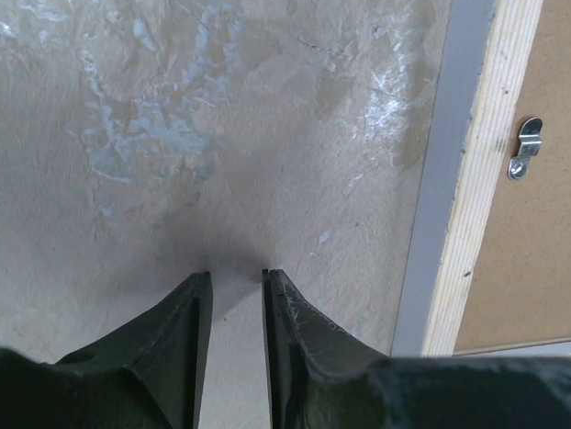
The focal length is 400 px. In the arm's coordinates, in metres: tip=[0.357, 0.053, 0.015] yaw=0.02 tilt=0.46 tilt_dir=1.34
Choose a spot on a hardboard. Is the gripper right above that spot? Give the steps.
Hardboard: pixel (557, 273)
Where the gripper would land: (237, 273)
Offset right in the image ≈ 0.147 m
Offset up in the image ≈ -0.013 m
Image right, in the arm's axes = (cos(yaw), sin(yaw)) = (cos(0.02), sin(0.02)) = (1.000, 0.020)
Image up, in the arm's axes = (-sin(yaw), cos(yaw)) = (-0.020, 1.000)
Move = offset right × image right + offset up × image up = 0.147 × (1.000, 0.020) + (-0.013) × (-0.020, 1.000) = (0.147, -0.010) m
New position = tip + move = (0.357, 0.053) + (0.147, -0.010) = (0.504, 0.043) m
Length of the move = √(0.147² + (-0.010)²) = 0.147 m
Lined up (within 0.02 m)? 0.147 ≥ 0.02, so no
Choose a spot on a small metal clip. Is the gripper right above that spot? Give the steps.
Small metal clip: pixel (530, 139)
Where the gripper would land: (237, 273)
Offset right in the image ≈ 0.111 m
Offset up in the image ≈ 0.050 m
Image right, in the arm's axes = (cos(yaw), sin(yaw)) = (cos(0.02), sin(0.02)) = (1.000, 0.020)
Image up, in the arm's axes = (-sin(yaw), cos(yaw)) = (-0.020, 1.000)
Move = offset right × image right + offset up × image up = 0.111 × (1.000, 0.020) + 0.050 × (-0.020, 1.000) = (0.110, 0.052) m
New position = tip + move = (0.357, 0.053) + (0.110, 0.052) = (0.467, 0.105) m
Length of the move = √(0.110² + 0.052²) = 0.122 m
Lined up (within 0.02 m)? 0.122 ≥ 0.02, so no
